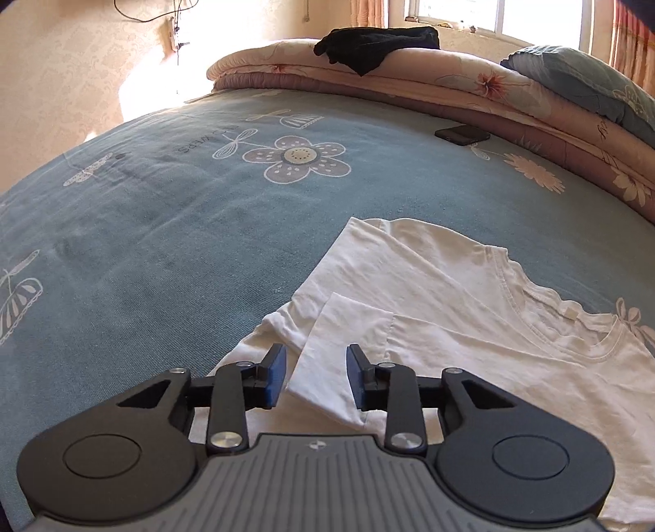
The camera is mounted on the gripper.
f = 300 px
[request] What is the distance between the camera and the white T-shirt located at 450,294?
[reply] 242 millimeters
[request] Which sits further from the lens, pixel 472,411 or the blue flowered bedsheet located at 184,229?
[reply] the blue flowered bedsheet located at 184,229
[request] Is pixel 414,212 located more distant from the camera compared to pixel 101,375? True or false?
[reply] true
[request] Which one's nearer, pixel 290,202 or pixel 386,465?
[reply] pixel 386,465
[request] Quick check: how far is pixel 101,375 from the blue flowered bedsheet located at 184,229?
[reply] 186 millimeters
